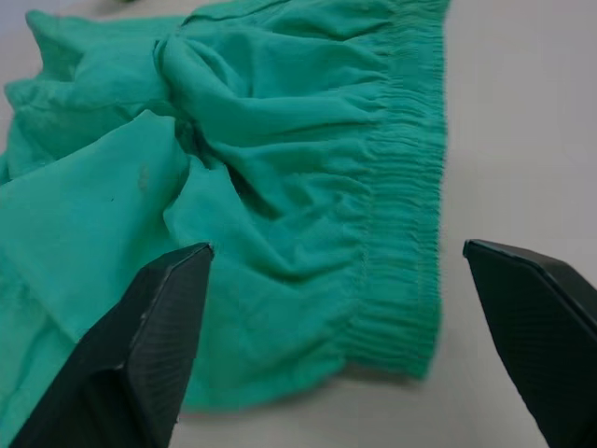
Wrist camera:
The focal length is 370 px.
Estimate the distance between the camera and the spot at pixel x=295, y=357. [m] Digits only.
0.108
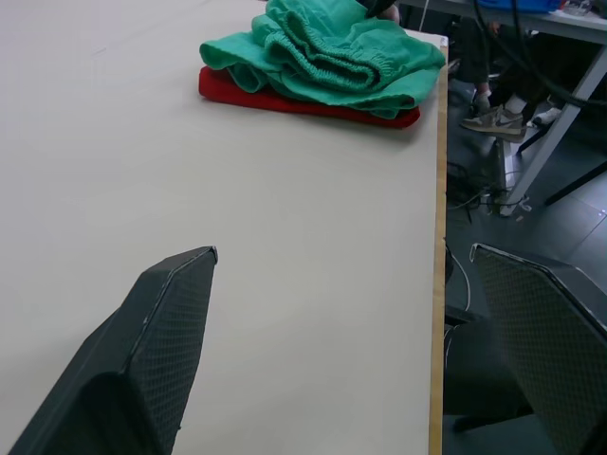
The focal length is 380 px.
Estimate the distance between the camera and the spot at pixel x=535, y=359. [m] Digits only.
0.075
